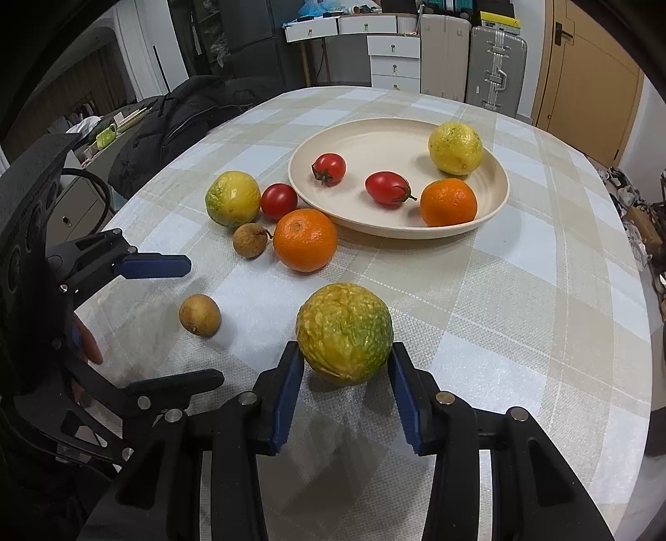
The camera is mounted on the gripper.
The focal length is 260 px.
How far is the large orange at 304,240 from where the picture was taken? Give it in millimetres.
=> 150 millimetres
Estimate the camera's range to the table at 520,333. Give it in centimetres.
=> 13.5 centimetres
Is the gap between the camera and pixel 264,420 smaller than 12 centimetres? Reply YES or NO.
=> YES
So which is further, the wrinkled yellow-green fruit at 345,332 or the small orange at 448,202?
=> the small orange
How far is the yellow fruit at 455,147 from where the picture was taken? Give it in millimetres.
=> 186 millimetres
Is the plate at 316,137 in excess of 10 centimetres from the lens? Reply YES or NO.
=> YES
